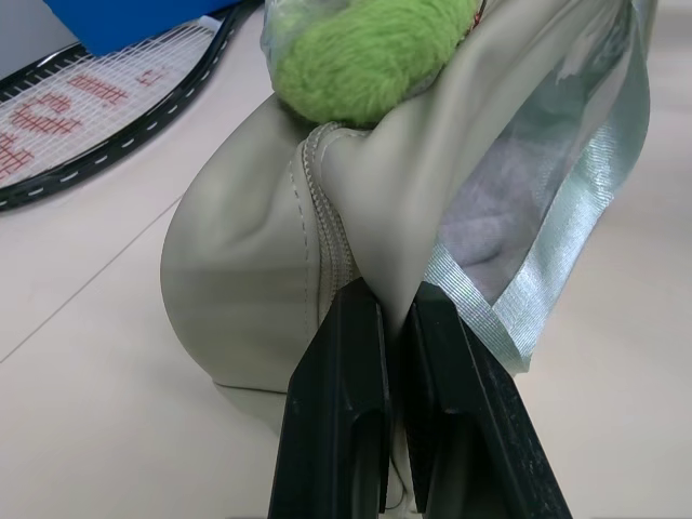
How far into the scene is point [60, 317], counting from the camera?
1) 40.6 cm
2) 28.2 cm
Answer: 2
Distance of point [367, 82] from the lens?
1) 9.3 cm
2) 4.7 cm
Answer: 1
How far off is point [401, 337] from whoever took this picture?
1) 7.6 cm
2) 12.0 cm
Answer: 1
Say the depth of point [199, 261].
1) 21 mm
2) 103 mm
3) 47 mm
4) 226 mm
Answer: 2
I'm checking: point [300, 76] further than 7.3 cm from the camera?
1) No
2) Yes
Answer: 2
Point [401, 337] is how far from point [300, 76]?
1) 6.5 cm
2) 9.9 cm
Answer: 1
